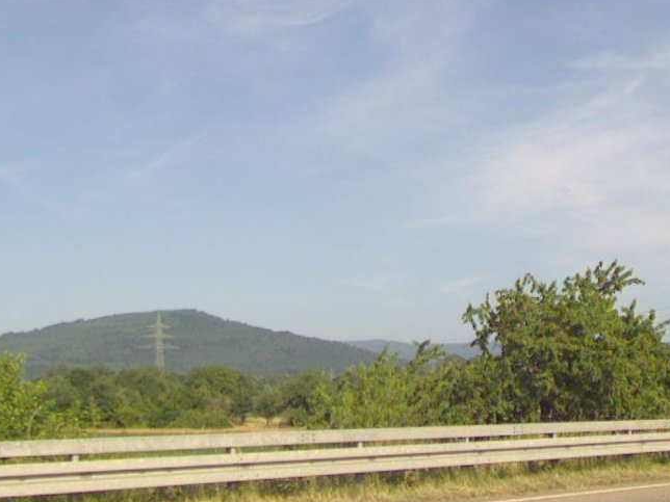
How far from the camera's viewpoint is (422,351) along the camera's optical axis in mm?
39496

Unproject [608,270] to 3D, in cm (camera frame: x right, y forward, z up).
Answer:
(1013, 3829, -71)

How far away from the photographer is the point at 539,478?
14.3 m

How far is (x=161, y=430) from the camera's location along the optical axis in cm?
1124

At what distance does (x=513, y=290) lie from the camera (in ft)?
120

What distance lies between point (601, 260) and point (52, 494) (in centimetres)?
3105

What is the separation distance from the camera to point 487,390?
35.8 metres

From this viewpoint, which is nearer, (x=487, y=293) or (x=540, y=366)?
(x=487, y=293)

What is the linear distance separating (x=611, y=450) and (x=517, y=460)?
2.24 metres

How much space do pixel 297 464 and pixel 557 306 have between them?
86.9 ft

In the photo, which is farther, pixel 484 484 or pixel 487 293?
pixel 487 293

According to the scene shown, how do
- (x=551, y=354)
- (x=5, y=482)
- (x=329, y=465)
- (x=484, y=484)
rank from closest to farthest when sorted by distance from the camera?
(x=5, y=482) → (x=329, y=465) → (x=484, y=484) → (x=551, y=354)

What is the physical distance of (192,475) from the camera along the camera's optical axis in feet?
36.5

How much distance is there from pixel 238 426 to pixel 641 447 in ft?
26.2

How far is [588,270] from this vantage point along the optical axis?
38096mm

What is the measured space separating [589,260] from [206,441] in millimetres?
29196

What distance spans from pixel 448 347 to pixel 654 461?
72.5 ft

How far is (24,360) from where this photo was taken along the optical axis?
18.8 meters

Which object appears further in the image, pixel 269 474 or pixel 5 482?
pixel 269 474

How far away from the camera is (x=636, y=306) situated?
35.4 m

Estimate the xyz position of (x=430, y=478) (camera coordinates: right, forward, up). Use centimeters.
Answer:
(130, 1384, -298)

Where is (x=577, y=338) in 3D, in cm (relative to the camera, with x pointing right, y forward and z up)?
(803, 3383, -277)

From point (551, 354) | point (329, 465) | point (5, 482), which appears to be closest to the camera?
point (5, 482)
